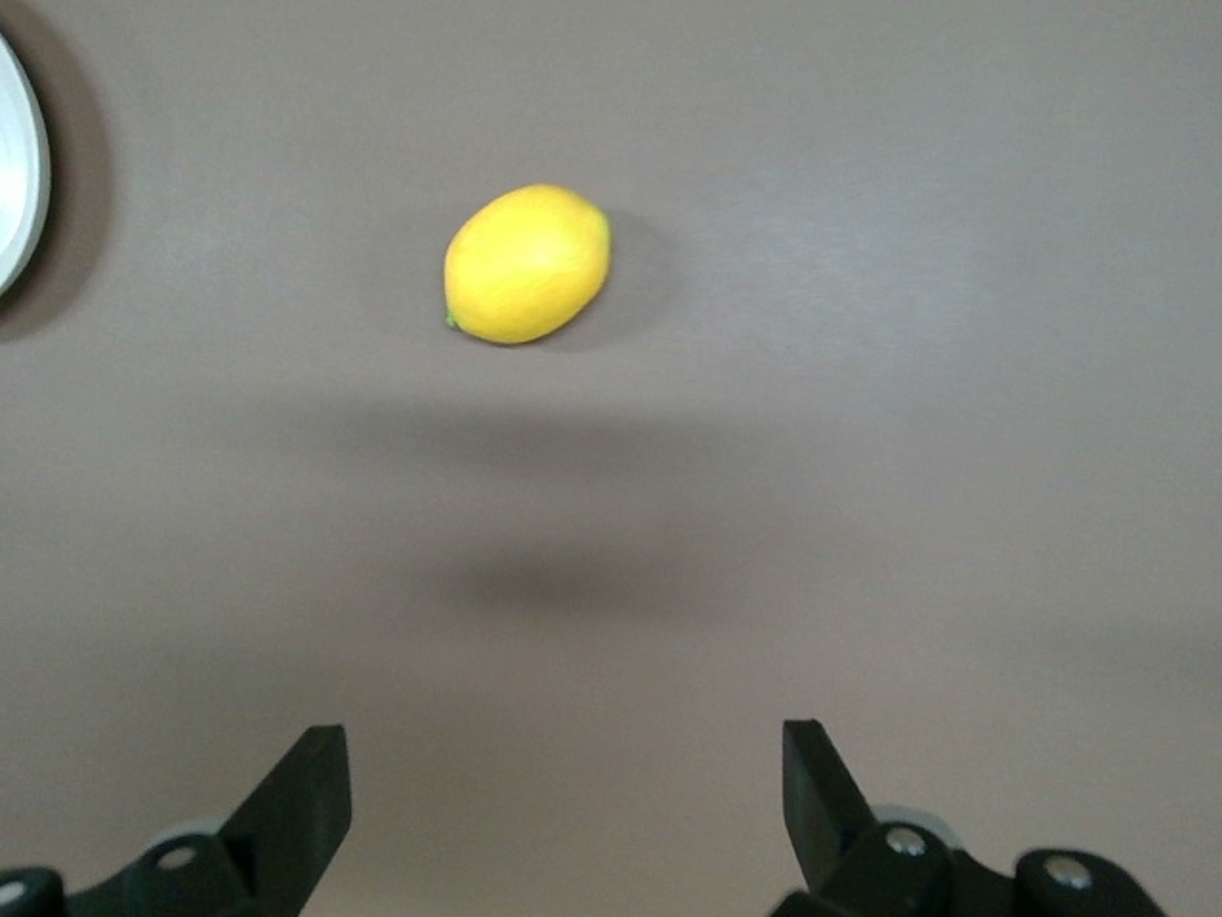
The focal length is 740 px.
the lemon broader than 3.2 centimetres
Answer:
yes
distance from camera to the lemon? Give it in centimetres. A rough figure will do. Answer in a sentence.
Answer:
The lemon sits about 31 centimetres away.
